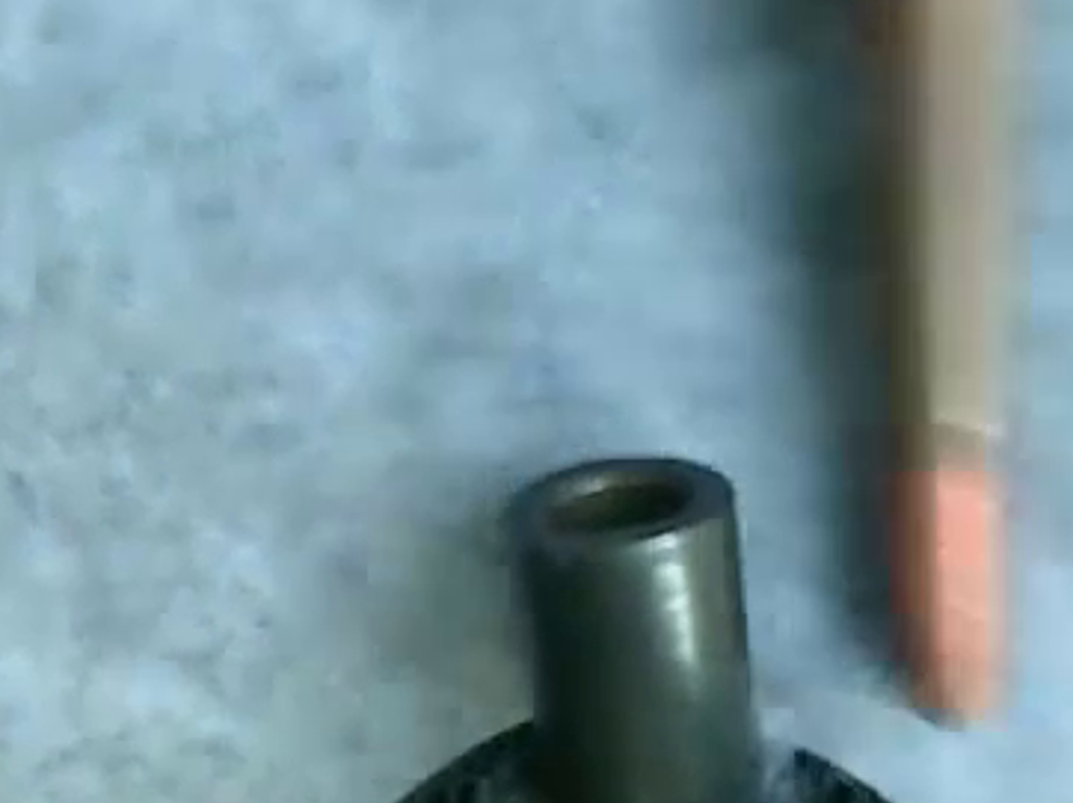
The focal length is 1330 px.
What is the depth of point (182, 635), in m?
0.120
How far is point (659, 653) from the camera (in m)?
0.100
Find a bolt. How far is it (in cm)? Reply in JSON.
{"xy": [947, 250], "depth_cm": 9.3}
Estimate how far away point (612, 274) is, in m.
0.104
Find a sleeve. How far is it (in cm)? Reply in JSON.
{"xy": [632, 635], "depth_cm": 9.9}
